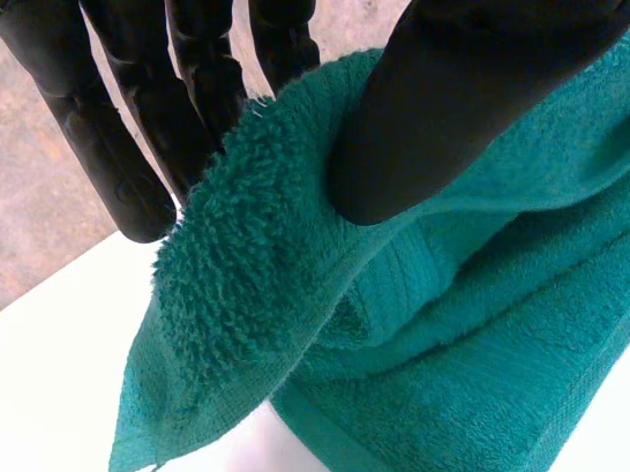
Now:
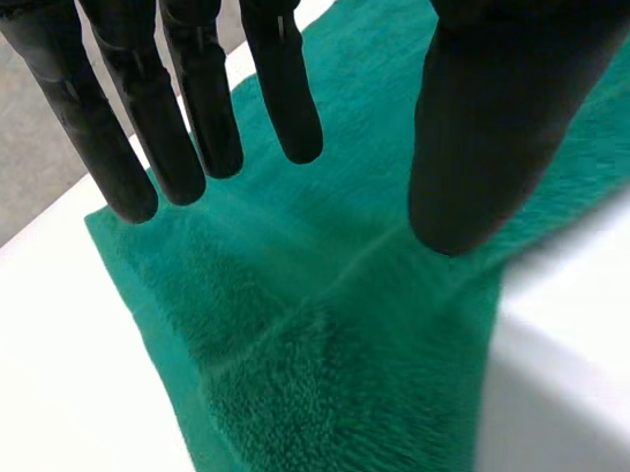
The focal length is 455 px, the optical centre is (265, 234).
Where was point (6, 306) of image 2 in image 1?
[34, 352]
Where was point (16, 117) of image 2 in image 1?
[64, 174]
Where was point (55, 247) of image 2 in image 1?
[85, 301]
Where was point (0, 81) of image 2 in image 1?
[56, 143]
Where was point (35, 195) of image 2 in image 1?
[70, 244]
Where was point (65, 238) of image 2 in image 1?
[94, 293]
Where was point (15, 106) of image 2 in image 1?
[65, 165]
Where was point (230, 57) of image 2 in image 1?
hidden
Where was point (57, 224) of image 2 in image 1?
[87, 277]
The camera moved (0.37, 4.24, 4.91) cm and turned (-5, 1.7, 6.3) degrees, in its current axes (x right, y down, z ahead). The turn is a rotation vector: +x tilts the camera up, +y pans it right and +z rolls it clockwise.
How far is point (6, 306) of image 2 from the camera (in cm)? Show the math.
In image 1: (34, 352)
Lens distortion: small
Corrected for the turn = (34, 352) rotated by (5, -1.7, -6.3) degrees = (34, 337)
Parallax in y = 337 - 306 = 31 px
Pixels from centre = 337 - 234 = 103 px
Depth = (focal length * move down - pixels from centre * move ahead) / parallax = (455 * 4.24 - 103 * 4.91) / 31 = (1929.2 - 505.73) / 31 = 1423.47 / 31 = 45.9 cm
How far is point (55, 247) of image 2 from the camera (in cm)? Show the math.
In image 1: (85, 301)
Lens distortion: small
Corrected for the turn = (85, 301) rotated by (5, -1.7, -6.3) degrees = (78, 282)
Parallax in y = 282 - 247 = 35 px
Pixels from centre = 282 - 234 = 48 px
Depth = (focal length * move down - pixels from centre * move ahead) / parallax = (455 * 4.24 - 48 * 4.91) / 35 = (1929.2 - 235.68) / 35 = 1693.52 / 35 = 48.4 cm
